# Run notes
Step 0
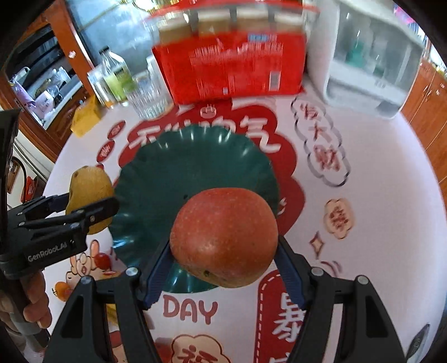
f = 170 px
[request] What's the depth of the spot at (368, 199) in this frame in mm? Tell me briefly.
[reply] Estimated at 197 mm.
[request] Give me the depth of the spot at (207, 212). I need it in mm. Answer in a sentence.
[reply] Its depth is about 91 mm.
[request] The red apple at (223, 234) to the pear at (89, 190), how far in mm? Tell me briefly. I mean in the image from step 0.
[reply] Straight line: 135 mm.
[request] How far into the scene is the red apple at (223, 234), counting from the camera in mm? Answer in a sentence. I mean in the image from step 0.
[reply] It's 85 mm away.
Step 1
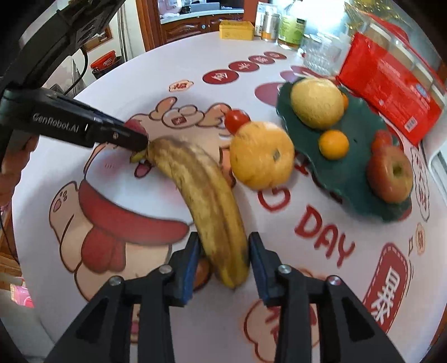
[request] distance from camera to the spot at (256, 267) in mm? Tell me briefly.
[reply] Looks like 93 mm.
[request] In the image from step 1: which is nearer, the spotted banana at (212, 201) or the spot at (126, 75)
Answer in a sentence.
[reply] The spotted banana at (212, 201) is closer to the camera.
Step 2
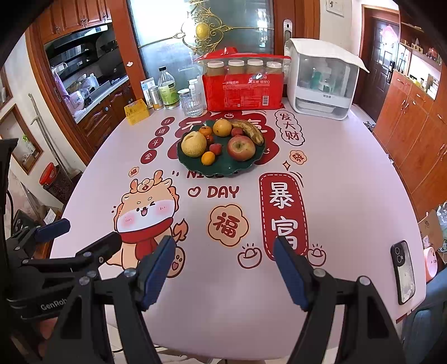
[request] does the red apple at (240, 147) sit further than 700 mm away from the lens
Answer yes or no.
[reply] No
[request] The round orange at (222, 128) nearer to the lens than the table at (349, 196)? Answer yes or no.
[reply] No
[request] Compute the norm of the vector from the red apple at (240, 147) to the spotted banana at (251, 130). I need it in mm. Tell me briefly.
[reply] Around 88 mm, point to point.
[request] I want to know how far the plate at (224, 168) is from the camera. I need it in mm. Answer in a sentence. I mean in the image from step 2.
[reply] The plate at (224, 168) sits about 419 mm away.
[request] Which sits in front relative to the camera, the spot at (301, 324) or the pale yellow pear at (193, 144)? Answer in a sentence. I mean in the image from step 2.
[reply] The spot at (301, 324) is closest.
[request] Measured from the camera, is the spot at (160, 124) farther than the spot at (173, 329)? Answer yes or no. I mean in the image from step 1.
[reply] Yes
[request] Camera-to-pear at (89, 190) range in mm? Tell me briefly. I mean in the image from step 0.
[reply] Depth: 125 mm.
